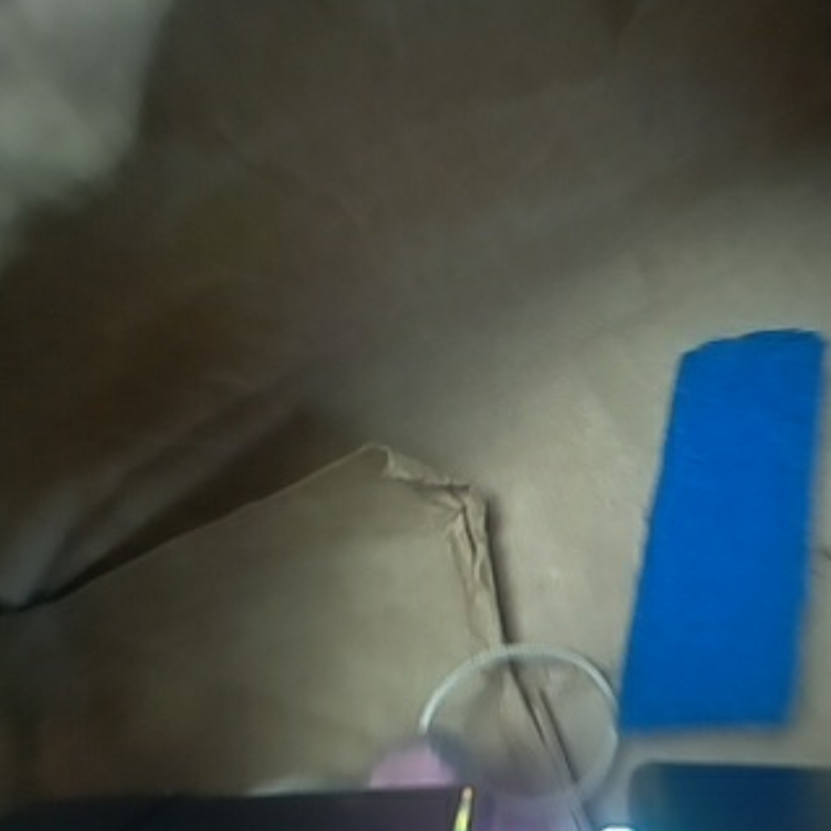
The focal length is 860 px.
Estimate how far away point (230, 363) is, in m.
0.161
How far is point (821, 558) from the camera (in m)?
0.161
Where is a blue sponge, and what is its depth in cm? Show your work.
Pixel: (728, 530)
Edge pixels: (703, 727), (756, 335)
Span in pixels = √((756 - 703)² + (727 - 335)²) = 396 px
Real span ≈ 7.5 cm
Depth = focal length × real span / span in pixels = 860 × 7.5 / 396 = 16.3 cm
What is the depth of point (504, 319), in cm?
17.1
